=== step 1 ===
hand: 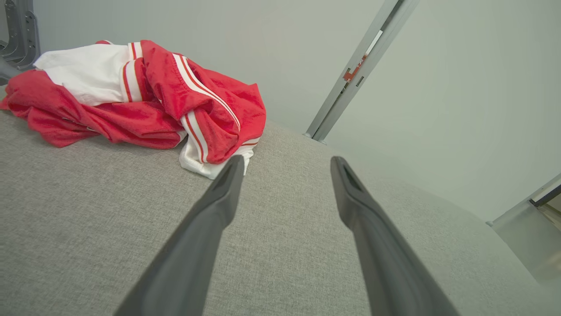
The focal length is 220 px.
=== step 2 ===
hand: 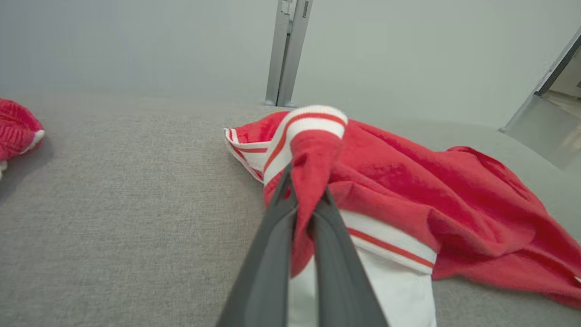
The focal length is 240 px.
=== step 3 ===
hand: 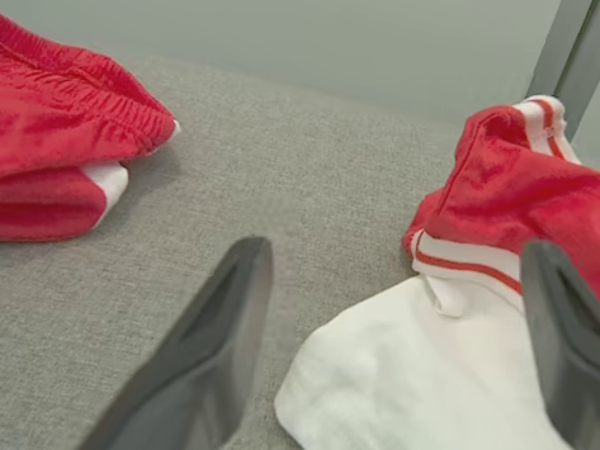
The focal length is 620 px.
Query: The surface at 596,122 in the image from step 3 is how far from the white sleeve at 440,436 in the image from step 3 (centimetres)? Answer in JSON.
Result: {"result_cm": 63.7}
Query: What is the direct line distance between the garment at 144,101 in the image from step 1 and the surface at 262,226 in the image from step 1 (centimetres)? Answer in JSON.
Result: {"result_cm": 20.1}
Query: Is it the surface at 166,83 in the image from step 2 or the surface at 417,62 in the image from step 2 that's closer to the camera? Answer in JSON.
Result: {"result": "surface at 166,83 in the image from step 2"}
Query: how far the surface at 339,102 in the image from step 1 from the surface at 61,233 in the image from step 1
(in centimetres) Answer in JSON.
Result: {"result_cm": 72.3}
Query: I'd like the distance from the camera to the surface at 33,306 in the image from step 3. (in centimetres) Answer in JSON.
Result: {"result_cm": 23.1}
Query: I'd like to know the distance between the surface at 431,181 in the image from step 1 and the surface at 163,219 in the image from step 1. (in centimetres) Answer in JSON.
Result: {"result_cm": 101.2}
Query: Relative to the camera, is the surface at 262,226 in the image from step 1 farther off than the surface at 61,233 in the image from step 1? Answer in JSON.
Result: {"result": true}
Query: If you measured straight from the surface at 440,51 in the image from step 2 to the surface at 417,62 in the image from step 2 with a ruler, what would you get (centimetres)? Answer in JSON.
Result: {"result_cm": 7.6}
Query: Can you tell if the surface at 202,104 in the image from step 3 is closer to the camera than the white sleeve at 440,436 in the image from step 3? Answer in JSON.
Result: {"result": false}
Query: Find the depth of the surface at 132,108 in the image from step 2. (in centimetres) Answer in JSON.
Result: {"result_cm": 29.5}
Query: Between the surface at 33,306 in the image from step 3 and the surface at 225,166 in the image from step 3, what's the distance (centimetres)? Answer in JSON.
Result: {"result_cm": 11.8}
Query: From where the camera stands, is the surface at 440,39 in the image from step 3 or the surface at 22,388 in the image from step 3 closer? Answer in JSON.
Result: {"result": "surface at 22,388 in the image from step 3"}
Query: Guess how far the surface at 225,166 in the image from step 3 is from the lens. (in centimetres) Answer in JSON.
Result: {"result_cm": 31.7}
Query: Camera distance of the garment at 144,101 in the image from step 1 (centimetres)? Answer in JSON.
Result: {"result_cm": 24.8}
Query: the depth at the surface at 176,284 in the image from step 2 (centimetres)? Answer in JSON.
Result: {"result_cm": 14.9}
